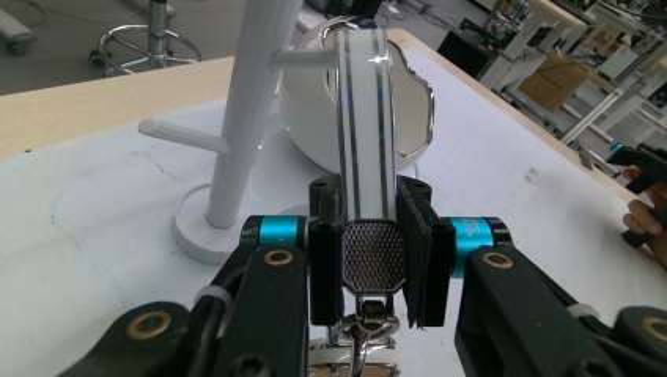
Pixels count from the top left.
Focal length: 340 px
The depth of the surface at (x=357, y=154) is 9.6 cm.
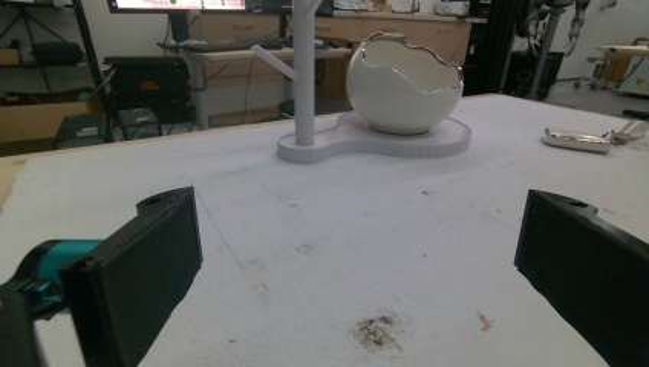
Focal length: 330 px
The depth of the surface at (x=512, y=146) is 40.8 cm.
